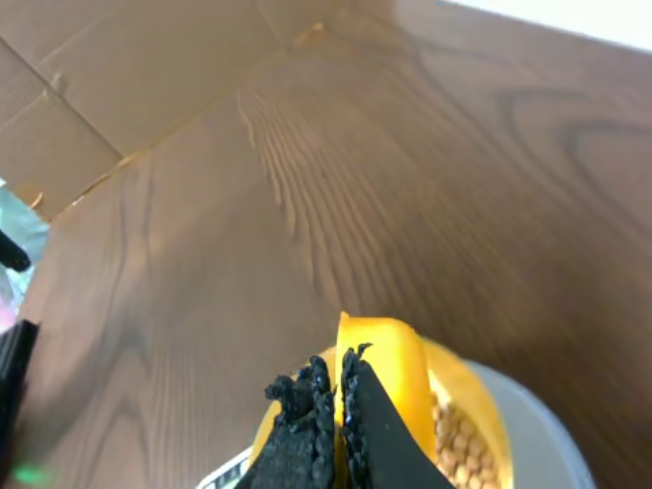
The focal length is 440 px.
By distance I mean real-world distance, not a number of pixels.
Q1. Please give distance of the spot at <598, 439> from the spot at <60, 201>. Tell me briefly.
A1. 96.1 cm or so.

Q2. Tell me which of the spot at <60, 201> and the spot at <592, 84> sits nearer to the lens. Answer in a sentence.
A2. The spot at <592, 84> sits closer.

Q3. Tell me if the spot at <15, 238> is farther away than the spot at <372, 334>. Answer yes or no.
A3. yes

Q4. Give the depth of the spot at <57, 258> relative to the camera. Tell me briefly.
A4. About 73.2 cm.

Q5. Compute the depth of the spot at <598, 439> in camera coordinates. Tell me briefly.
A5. Somewhere near 21.9 cm.

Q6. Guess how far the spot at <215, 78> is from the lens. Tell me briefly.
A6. Around 82.5 cm.

